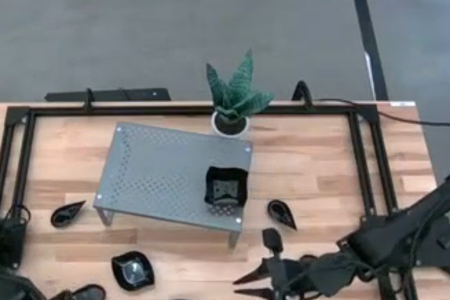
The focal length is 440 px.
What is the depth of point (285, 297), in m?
0.720
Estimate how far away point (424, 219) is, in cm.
69.8
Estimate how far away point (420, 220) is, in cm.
70.2
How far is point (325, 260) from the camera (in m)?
0.689
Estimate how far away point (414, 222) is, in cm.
70.6
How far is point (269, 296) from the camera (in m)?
0.771
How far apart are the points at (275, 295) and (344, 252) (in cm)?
14.6
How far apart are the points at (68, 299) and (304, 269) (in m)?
0.452
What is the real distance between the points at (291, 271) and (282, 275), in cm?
2.1
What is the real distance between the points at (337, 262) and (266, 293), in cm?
15.4
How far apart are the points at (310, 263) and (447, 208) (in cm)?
23.5
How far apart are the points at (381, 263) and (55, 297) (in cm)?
60.7
